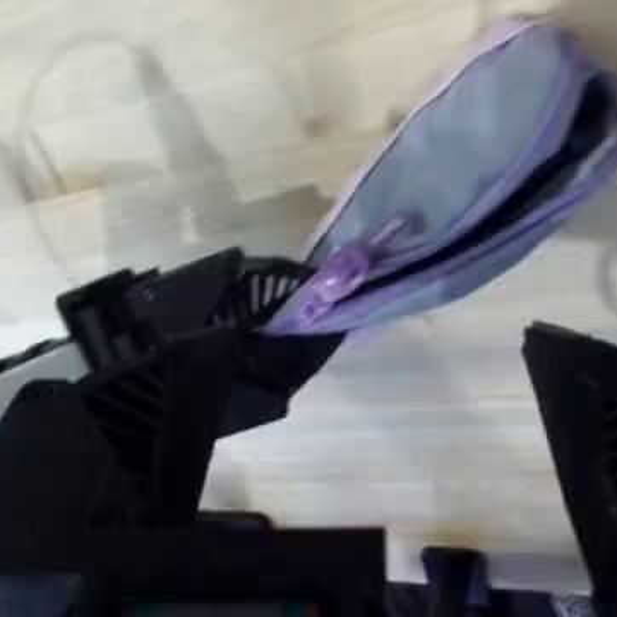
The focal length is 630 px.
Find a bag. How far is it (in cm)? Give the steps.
Location: (487, 155)
Endpoints: (322, 333), (593, 61)
Size in the image = √((593 - 322)² + (333 - 61)²) = 384 px
True size ≈ 16.6 cm
Distance from the camera = focal length · true size / size in the image = 630 · 16.6 / 384 = 27.2 cm
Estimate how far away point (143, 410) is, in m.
0.143
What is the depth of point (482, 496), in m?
0.442
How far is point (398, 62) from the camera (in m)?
0.327
